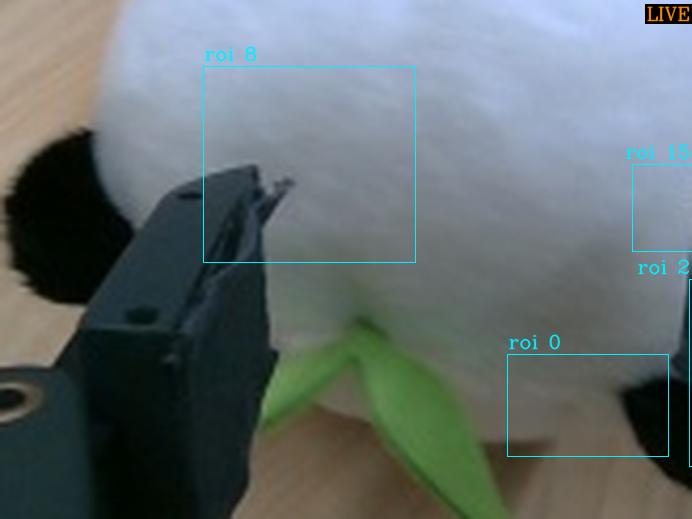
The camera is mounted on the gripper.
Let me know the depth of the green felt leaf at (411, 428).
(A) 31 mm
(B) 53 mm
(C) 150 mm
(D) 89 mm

C

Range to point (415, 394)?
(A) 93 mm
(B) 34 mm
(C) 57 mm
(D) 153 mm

D

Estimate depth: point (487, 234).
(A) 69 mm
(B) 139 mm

B

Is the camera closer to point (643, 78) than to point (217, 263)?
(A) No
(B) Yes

A

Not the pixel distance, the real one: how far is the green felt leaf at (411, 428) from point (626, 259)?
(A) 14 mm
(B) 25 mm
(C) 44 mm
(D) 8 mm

C

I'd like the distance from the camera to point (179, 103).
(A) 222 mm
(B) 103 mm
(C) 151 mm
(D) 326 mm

C

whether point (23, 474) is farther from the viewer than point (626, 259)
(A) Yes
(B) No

B

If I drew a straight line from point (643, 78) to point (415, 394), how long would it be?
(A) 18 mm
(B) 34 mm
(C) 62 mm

C

